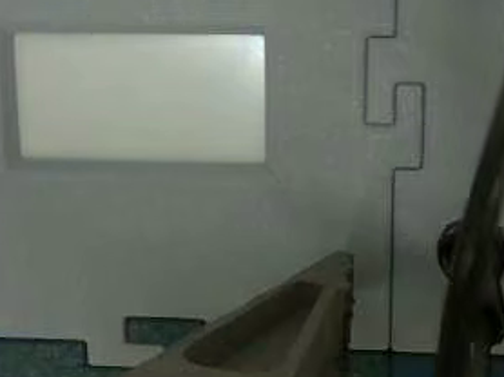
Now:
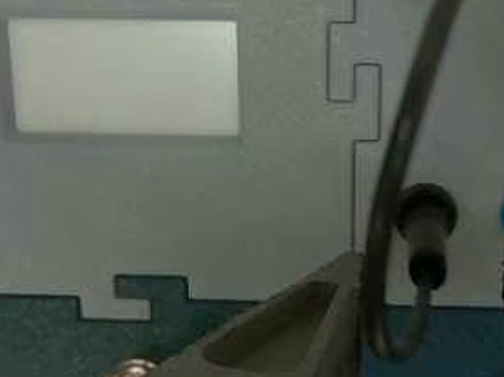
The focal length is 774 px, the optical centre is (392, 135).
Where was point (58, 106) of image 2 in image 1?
[67, 129]
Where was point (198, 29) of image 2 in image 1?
[222, 44]
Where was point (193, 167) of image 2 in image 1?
[214, 197]
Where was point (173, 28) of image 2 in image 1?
[194, 43]
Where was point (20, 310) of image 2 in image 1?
[21, 356]
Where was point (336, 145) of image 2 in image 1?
[373, 174]
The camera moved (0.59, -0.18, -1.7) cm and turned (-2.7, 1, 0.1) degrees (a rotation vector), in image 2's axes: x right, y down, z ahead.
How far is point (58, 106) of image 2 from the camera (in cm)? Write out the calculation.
Match in image 1: (67, 129)
Lens distortion: small
With the camera's turn undone = (67, 129) rotated by (2.7, -1, -0.1) degrees = (50, 93)
Disparity in y = 93 - 106 = -13 px
Pixels from centre = 93 - 135 = -42 px
Depth = (focal length * move down - pixels from centre * move ahead) / disparity = (774 * (-0.18) - (-42) * (-1.7)) / (-13) = (-139.32 - 71.4) / (-13) = -210.72 / (-13) = 16.2 cm
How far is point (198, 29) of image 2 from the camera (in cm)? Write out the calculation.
Match in image 1: (222, 44)
Lens distortion: small
With the camera's turn undone = (222, 44) rotated by (2.7, -1, -0.1) degrees = (206, 7)
Disparity in y = 7 - 29 = -22 px
Pixels from centre = 7 - 135 = -128 px
Depth = (focal length * move down - pixels from centre * move ahead) / disparity = (774 * (-0.18) - (-128) * (-1.7)) / (-22) = (-139.32 - 217.6) / (-22) = -356.92 / (-22) = 16.2 cm
